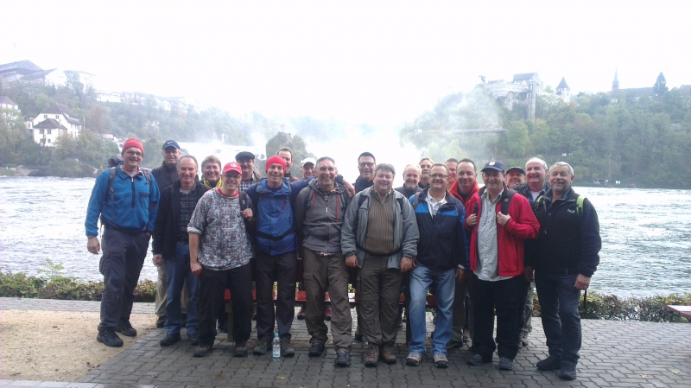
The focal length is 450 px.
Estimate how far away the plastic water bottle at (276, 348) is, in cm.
465.2
